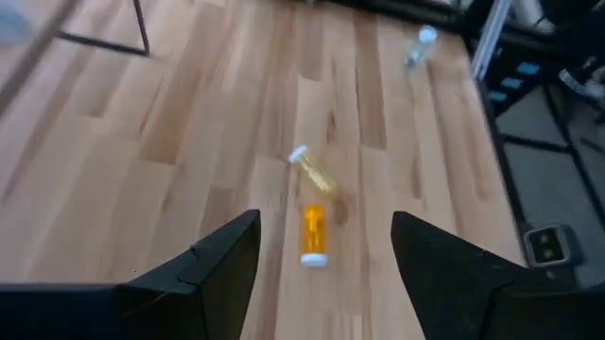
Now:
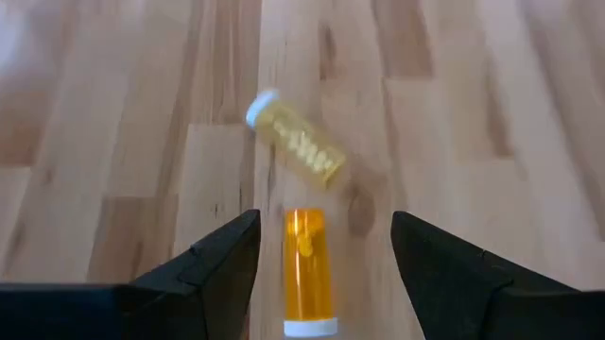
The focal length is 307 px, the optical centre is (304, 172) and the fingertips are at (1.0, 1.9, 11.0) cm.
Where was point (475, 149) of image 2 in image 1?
[403, 191]
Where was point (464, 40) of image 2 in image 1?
[404, 130]
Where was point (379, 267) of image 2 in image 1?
[348, 243]
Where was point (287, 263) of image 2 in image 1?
[304, 233]
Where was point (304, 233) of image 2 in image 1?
[314, 218]
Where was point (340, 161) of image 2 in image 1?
[334, 186]
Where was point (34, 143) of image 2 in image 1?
[175, 151]
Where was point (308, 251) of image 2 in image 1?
[314, 229]
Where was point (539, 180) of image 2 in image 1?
[433, 214]
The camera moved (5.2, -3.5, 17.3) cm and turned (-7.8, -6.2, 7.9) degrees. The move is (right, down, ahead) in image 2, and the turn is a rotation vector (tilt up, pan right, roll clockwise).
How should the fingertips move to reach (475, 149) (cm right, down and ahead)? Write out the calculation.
Same point in image 1: (403, 191)
Lens distortion: small
Corrected for the turn = (403, 191) rotated by (7.8, 6.2, -7.9) degrees = (440, 132)
Parallax in x = 440 - 475 = -35 px
Pixels from centre = 440 - 304 = 136 px
Depth = (focal length * move right - pixels from centre * move ahead) / parallax = (307 * 5.2 - 136 * 17.3) / (-35) = (1596.4 - 2352.8) / (-35) = -756.4 / (-35) = 21.6 cm
Right of the camera ~ 12.2 cm
Down from the camera ~ -1.6 cm
Offset = (right, down, depth) - fingertips = (12.2, -1.6, 21.6) - (1.0, 1.9, 11.0) = (11.2, -3.5, 10.6) cm
Between the fingers? no
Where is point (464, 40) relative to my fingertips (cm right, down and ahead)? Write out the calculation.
Same point in image 1: (404, 130)
Lens distortion: small
Corrected for the turn = (404, 130) rotated by (7.8, 6.2, -7.9) degrees = (436, 67)
Parallax in x = 436 - 464 = -28 px
Pixels from centre = 436 - 304 = 132 px
Depth = (focal length * move right - pixels from centre * move ahead) / parallax = (307 * 5.2 - 132 * 17.3) / (-28) = (1596.4 - 2283.6) / (-28) = -687.2 / (-28) = 24.5 cm
Right of the camera ~ 12.9 cm
Down from the camera ~ -10.7 cm
Offset = (right, down, depth) - fingertips = (12.9, -10.7, 24.5) - (1.0, 1.9, 11.0) = (11.9, -12.6, 13.5) cm
Between the fingers? no
